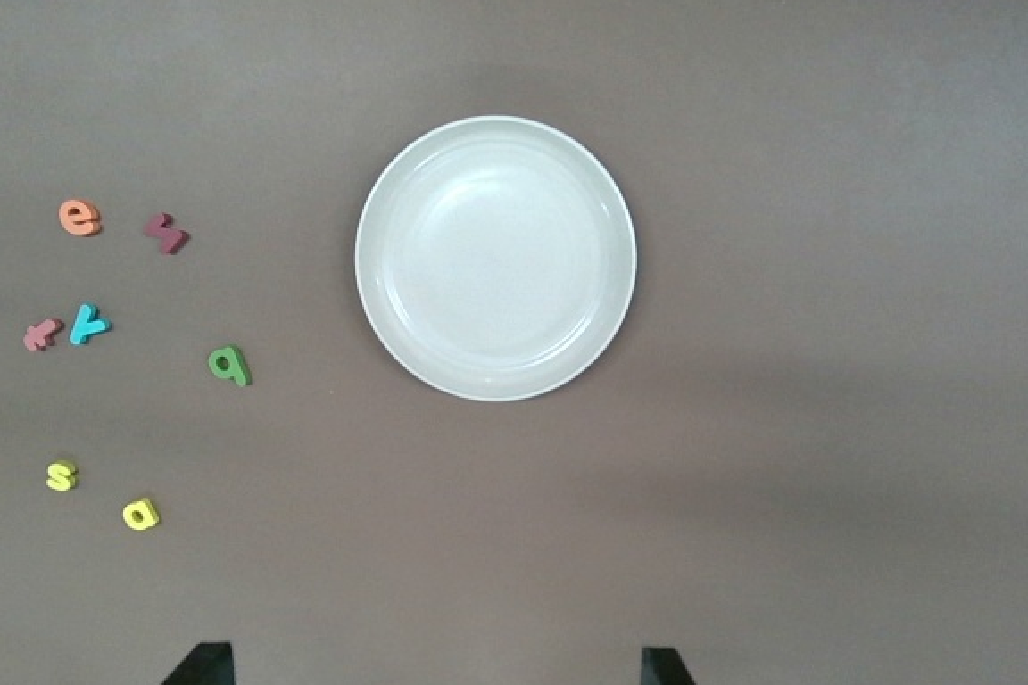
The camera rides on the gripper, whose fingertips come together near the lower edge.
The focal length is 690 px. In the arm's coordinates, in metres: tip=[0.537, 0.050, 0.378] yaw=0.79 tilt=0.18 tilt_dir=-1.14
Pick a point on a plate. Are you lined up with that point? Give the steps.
Plate: at (495, 257)
Going straight down, the gripper lands at: (502, 349)
Offset right in the image ≈ -0.005 m
Offset up in the image ≈ 0.069 m
Image right, in the arm's axes = (cos(yaw), sin(yaw)) = (cos(0.79), sin(0.79)) = (0.704, 0.710)
Image up, in the arm's axes = (-sin(yaw), cos(yaw)) = (-0.710, 0.704)
Move = offset right × image right + offset up × image up = -0.005 × (0.704, 0.710) + 0.069 × (-0.710, 0.704) = (-0.053, 0.045) m
Target = tip + move = (0.537, 0.050) + (-0.053, 0.045) = (0.484, 0.095) m
Distance to move = √((-0.053)² + 0.045²) = 0.070 m
Lined up (within 0.02 m)? 0.070 ≥ 0.02, so no
